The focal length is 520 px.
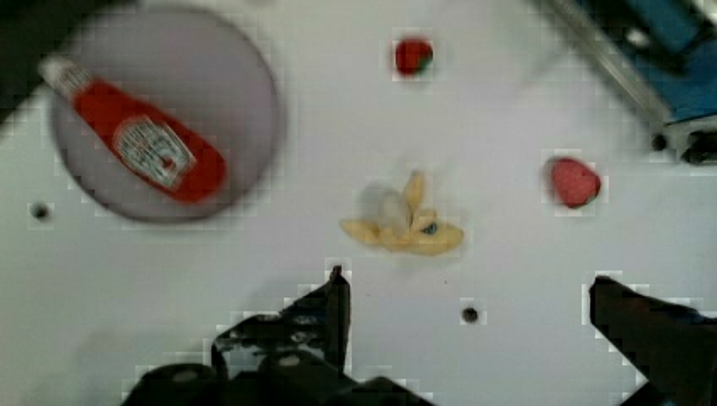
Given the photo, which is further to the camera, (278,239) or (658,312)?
(278,239)

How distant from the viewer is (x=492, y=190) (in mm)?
538

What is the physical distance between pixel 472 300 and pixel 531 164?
5.99 inches

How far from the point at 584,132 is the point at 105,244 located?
50.3 cm

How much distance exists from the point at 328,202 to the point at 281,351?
1.412ft

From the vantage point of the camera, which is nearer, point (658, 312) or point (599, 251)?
point (658, 312)

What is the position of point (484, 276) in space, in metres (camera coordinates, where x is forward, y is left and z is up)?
(0.536, -0.121, -0.081)

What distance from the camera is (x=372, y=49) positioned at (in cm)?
54.2

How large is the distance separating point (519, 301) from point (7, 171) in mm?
539

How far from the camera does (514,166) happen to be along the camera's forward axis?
540 millimetres

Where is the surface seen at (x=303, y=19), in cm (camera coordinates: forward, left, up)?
(54.2, 6.5, 18.4)

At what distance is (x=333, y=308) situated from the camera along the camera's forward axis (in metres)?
0.129

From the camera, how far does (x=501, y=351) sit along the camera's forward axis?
53.3 cm

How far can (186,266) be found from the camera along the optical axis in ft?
1.748

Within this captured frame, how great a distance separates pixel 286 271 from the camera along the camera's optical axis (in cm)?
53.4

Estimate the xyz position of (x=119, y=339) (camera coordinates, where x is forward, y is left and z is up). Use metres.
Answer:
(0.531, 0.250, -0.144)

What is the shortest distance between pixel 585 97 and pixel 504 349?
27.3 cm

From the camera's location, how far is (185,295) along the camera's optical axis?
20.95 inches

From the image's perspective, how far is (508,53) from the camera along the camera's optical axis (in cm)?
54.4

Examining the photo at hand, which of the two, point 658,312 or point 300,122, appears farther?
point 300,122

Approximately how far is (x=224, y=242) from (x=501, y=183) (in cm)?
29.1
